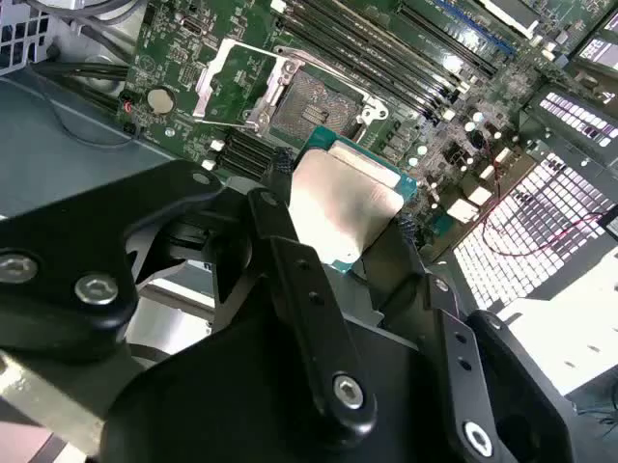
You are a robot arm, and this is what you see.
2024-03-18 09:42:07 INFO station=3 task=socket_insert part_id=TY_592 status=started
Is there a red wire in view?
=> Yes, a thin red wire runs along the right side.
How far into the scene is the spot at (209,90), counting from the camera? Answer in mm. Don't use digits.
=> Two hundred fifty-six millimetres
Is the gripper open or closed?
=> The gripper is closed on a square chip with a metal top.
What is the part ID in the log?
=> The part ID in the log is TY_592.
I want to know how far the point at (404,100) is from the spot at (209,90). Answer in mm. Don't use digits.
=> One hundred forty-nine millimetres
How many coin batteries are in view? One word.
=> One
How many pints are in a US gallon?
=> There are 8 US pints in a US gallon.
